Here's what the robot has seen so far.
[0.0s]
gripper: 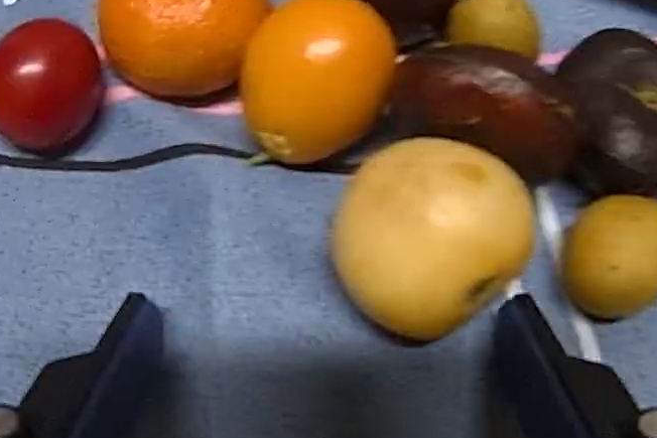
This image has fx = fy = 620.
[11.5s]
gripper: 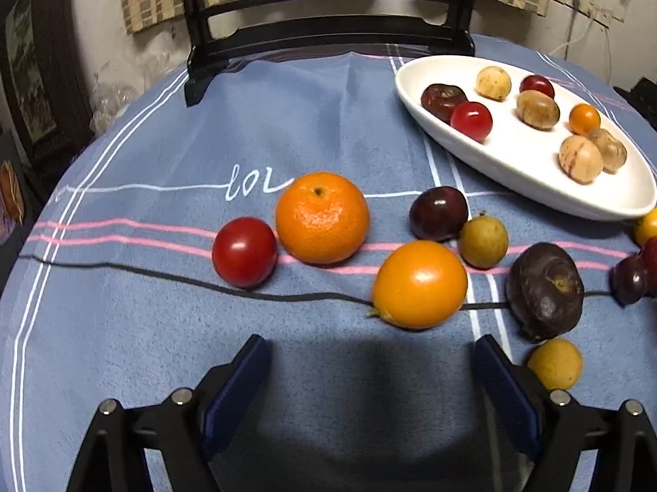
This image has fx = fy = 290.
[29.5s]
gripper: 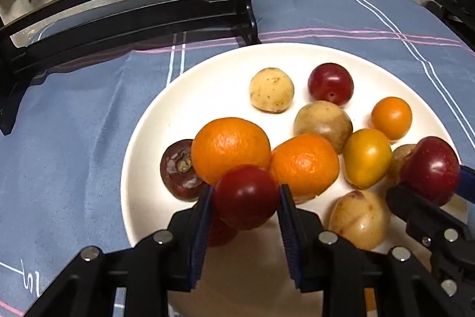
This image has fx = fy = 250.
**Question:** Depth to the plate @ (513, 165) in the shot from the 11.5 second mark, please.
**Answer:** It's roughly 13.6 centimeters from the lens.

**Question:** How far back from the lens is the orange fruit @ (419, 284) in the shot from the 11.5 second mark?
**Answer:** The camera is 10.6 centimeters from the orange fruit @ (419, 284) in the shot from the 11.5 second mark.

